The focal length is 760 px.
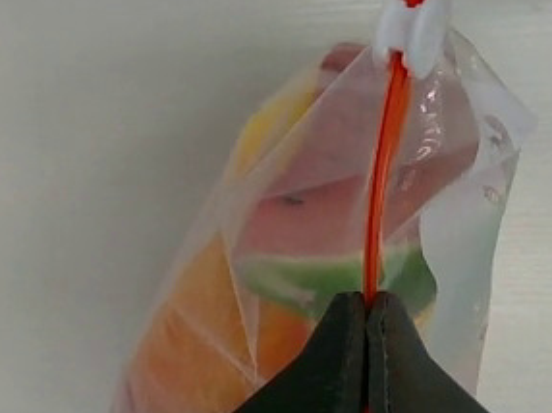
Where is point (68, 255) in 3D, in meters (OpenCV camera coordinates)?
(-0.108, 0.026, 0.409)

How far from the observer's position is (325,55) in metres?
0.37

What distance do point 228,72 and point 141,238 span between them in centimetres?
9.8

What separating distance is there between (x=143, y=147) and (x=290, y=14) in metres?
0.10

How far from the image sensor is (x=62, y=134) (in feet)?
1.34

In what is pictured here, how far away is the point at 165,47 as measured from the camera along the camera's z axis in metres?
0.40

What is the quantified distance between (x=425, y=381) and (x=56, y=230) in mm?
340

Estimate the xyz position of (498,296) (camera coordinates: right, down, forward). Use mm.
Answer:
(119, 48, 393)

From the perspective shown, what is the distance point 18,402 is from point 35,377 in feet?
0.05

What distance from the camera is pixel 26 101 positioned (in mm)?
410

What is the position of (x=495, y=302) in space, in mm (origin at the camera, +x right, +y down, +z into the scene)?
(117, 51, 393)

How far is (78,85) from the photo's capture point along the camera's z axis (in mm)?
408

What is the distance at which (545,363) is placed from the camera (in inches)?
15.41

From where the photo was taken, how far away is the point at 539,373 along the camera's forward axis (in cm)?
39.2

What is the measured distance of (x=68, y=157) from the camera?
409 mm

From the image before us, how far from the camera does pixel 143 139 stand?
0.41 m

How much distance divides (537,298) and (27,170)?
10.93 inches
